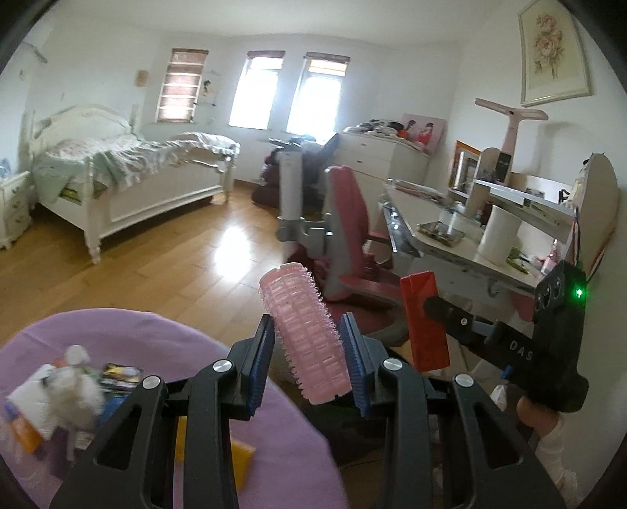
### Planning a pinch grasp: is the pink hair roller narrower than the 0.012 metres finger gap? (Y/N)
N

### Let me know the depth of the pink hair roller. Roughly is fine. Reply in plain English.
Measured from the camera, the pink hair roller is 0.11 metres away.

